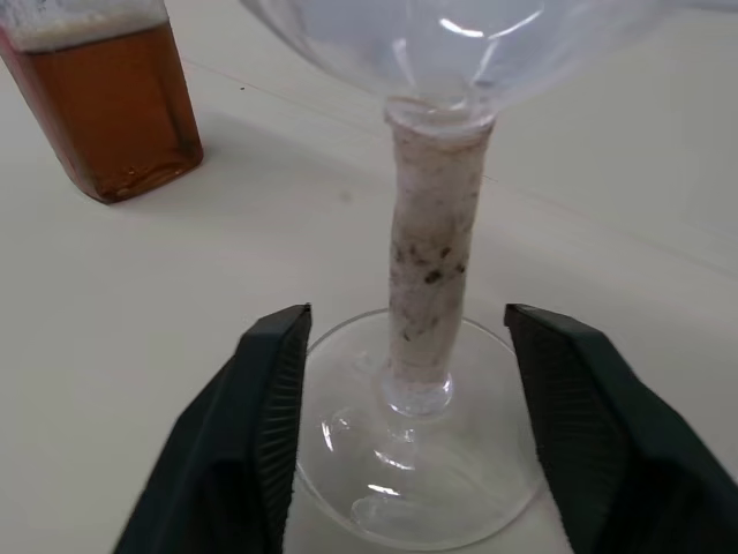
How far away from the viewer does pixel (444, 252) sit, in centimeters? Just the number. 7.8
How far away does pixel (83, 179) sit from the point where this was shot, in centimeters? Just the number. 19.0
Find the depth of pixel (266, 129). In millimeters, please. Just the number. 250
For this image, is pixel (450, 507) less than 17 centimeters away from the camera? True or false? True.
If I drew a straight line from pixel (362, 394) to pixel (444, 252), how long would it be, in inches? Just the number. 2.2
